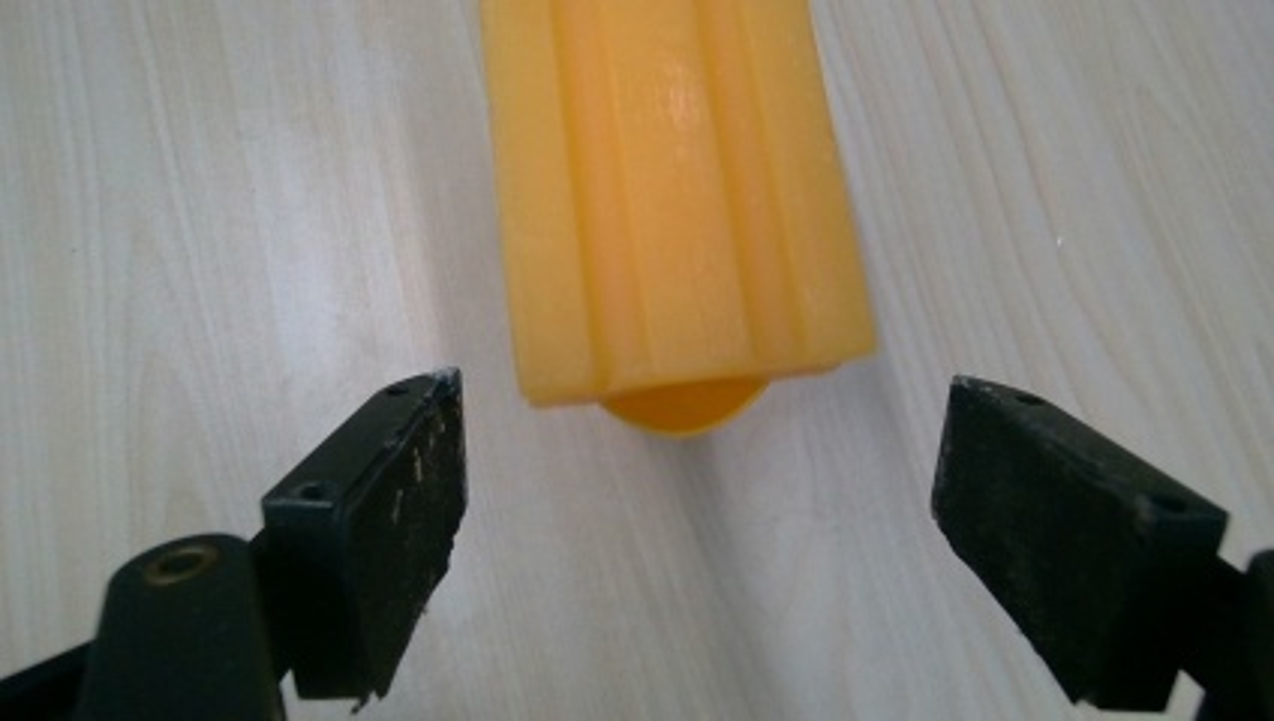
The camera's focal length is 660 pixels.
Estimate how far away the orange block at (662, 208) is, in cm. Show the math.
Physical size ≈ 7.1 cm
Endpoints: (499, 227), (846, 187)
Apparent size = √((846 − 499)² + (227 − 187)²) = 349 px
Depth = focal length × physical size ÷ apparent size = 660 × 7.1 ÷ 349 = 13.4 cm
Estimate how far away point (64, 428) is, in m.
0.201
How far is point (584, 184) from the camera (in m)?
0.133
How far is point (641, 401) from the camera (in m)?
0.148
